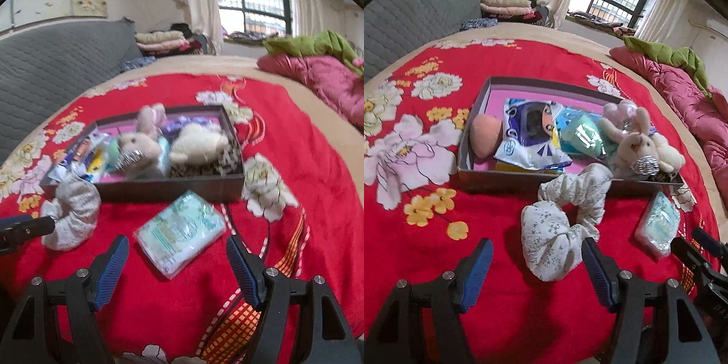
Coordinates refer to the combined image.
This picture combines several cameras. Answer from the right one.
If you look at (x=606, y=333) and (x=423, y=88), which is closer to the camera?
(x=606, y=333)

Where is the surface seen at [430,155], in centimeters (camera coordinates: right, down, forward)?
(-12.6, -3.2, 15.7)

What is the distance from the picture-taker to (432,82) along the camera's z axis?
0.240 metres

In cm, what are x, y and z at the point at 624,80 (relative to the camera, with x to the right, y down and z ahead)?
(29.1, -37.6, 50.6)

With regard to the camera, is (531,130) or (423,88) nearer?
(531,130)

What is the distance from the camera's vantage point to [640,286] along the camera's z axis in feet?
0.200

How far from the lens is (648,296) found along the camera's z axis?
0.057 meters

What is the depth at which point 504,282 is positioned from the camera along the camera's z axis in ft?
0.395

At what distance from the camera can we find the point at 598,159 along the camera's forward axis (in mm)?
199

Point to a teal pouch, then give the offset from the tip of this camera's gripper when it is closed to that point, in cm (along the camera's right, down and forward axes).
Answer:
(582, 137), offset (4.9, -9.7, 6.5)

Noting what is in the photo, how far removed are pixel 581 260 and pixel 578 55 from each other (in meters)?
0.650

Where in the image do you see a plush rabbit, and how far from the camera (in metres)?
(633, 146), 0.162 metres

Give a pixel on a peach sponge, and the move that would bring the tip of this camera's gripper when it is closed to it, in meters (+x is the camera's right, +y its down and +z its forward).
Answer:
(484, 136), offset (-0.055, -0.092, 0.034)

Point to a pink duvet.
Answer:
[722,140]

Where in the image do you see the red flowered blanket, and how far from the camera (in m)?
(401, 224), 0.109 m

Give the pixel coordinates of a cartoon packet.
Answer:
(532,131)

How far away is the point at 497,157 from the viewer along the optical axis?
0.137m

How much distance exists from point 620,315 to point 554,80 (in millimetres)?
420

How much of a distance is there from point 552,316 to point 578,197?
4.12 inches

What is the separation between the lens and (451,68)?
0.286 m

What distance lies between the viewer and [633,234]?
0.181 m

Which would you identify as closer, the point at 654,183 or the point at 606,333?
the point at 606,333

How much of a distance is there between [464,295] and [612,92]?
51.1cm
